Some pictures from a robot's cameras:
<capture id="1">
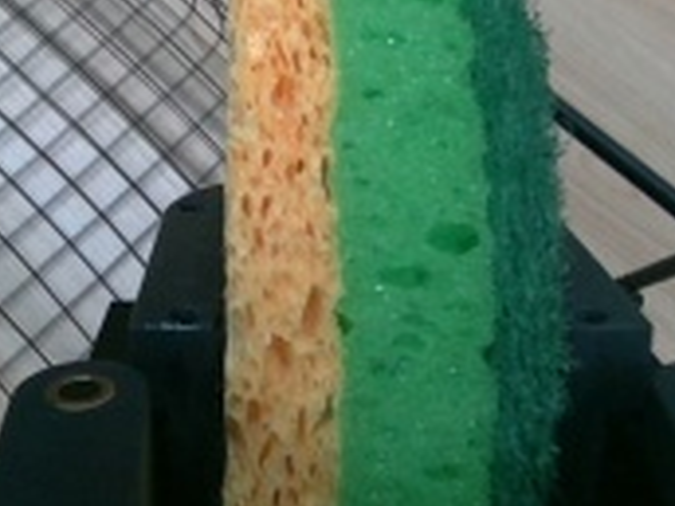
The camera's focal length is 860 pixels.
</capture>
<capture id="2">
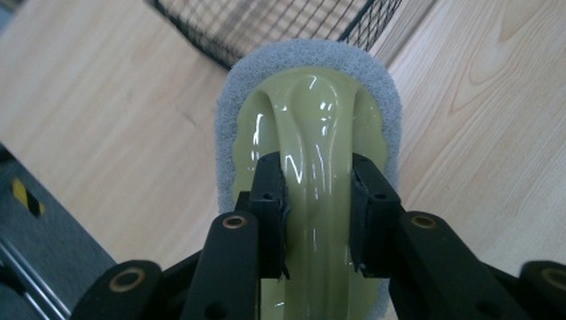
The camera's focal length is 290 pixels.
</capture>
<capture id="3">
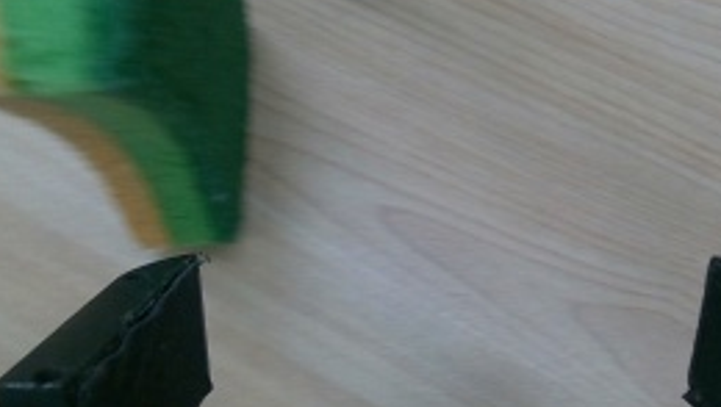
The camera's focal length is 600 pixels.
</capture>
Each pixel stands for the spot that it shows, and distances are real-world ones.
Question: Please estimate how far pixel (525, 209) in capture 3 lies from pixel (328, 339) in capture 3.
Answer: ~0.066 m

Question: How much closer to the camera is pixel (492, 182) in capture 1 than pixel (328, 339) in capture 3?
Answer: 0.090 m

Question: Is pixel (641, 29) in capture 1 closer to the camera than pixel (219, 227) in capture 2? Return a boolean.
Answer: False

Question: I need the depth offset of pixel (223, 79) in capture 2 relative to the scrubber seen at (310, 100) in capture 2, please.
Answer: ~0.191 m

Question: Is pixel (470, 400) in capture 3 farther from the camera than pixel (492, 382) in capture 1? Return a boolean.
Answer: True

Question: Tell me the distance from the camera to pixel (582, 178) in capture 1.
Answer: ~0.269 m

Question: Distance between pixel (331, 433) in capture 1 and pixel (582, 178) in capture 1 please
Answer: ~0.220 m

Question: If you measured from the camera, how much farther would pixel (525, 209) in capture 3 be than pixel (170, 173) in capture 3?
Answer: ~0.036 m

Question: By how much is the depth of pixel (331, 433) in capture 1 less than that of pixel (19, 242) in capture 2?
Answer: 1.028 m

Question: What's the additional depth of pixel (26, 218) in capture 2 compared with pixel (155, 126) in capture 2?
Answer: ~0.815 m

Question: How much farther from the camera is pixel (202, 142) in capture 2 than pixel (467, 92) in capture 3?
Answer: 0.092 m

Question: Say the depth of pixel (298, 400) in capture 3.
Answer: ~0.153 m

